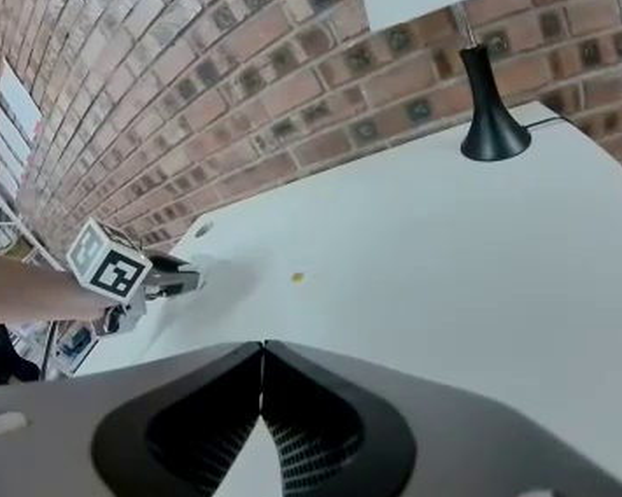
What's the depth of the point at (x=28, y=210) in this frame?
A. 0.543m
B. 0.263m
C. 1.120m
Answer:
C
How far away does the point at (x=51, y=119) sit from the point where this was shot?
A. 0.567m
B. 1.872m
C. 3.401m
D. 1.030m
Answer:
A
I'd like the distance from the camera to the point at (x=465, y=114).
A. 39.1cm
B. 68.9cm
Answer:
A
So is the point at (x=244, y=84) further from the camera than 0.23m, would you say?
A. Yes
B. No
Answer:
A
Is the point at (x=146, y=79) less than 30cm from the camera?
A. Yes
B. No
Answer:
B
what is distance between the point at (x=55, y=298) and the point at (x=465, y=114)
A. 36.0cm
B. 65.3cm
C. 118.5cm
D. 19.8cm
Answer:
B
